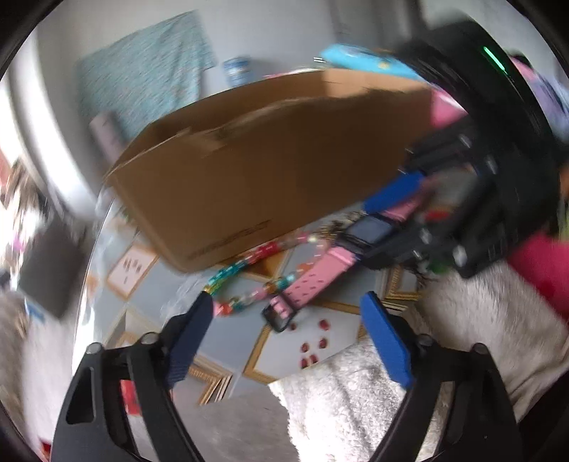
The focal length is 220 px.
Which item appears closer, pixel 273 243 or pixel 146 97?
pixel 273 243

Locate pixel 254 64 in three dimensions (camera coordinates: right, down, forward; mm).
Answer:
(-297, -1742, 1643)

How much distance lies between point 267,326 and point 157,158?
12.6 cm

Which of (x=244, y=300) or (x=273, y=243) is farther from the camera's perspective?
(x=273, y=243)

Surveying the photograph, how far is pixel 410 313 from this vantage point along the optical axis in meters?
0.122

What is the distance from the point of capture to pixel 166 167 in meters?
0.117

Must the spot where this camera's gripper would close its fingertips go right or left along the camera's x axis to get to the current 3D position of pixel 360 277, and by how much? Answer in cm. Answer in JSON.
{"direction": "right", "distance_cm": 5.2}

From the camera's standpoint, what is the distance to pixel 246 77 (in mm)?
1574

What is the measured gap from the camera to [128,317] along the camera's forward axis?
150 mm

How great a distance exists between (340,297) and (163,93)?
7.308 feet

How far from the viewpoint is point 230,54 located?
1.488 metres

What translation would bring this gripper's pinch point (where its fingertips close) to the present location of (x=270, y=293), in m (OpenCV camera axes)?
(-0.010, 0.003, 0.018)

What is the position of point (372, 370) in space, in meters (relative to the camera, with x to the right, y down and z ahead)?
(0.054, 0.081, 0.110)

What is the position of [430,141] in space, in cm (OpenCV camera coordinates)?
(9.6, -6.5, 11.0)

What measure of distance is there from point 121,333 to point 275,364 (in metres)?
0.141

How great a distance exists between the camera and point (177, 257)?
0.164 metres

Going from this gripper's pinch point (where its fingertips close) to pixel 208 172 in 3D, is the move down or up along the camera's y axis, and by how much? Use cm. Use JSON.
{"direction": "up", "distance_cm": 7.8}

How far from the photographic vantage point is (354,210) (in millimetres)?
190

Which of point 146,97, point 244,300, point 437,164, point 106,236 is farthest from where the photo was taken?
point 146,97

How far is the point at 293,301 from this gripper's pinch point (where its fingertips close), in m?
0.007

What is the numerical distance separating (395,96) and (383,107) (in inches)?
0.62

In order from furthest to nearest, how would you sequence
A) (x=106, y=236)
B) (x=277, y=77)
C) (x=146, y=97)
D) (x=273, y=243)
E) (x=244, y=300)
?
(x=146, y=97) > (x=277, y=77) > (x=106, y=236) > (x=273, y=243) > (x=244, y=300)

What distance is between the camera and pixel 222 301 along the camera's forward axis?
0.150 metres

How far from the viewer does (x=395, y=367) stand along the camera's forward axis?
0.067 meters

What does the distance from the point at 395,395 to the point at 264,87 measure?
40.6 centimetres

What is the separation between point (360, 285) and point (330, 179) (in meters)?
0.086

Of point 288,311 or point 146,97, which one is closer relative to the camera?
point 288,311
